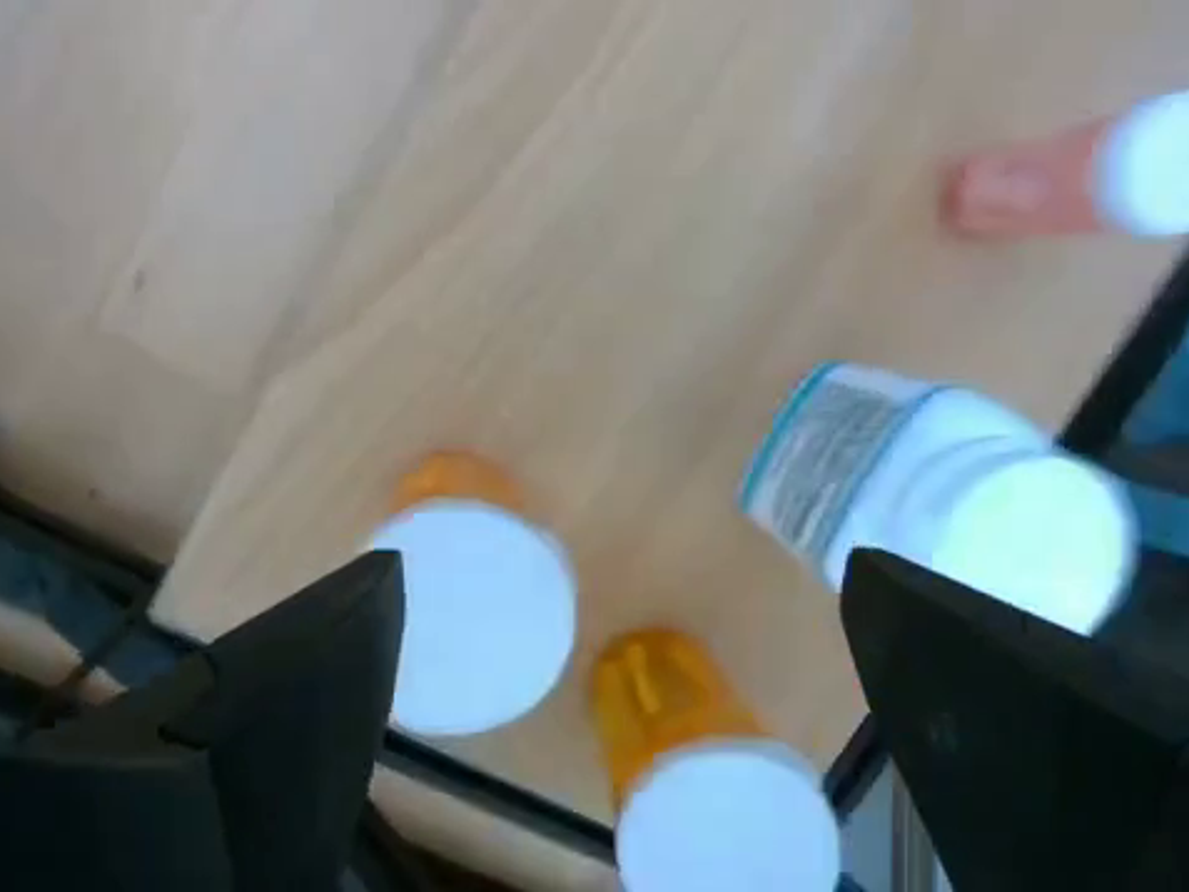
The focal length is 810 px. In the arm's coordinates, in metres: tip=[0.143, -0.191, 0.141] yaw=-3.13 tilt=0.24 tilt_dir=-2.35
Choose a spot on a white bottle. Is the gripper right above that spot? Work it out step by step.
White bottle: at (933, 497)
Going straight down, the gripper lands at: (510, 452)
Gap right in the image: about 0.070 m
Gap up in the image: about 0.002 m
Image right, in the arm's axes = (cos(yaw), sin(yaw)) = (cos(-3.13), sin(-3.13)) = (-1.000, -0.012)
Image up, in the arm's axes = (-sin(yaw), cos(yaw)) = (0.012, -1.000)
Move = gap right * image right + gap up * image up = 0.070 * (-1.000, -0.012) + 0.002 * (0.012, -1.000) = (-0.070, -0.003) m
New position = tip + move = (0.143, -0.191) + (-0.070, -0.003) = (0.073, -0.194) m
Distance to move = sqrt((-0.070)^2 + (-0.003)^2) = 0.070 m
Lined up (within 0.02 m)? 0.070 >= 0.02, so no
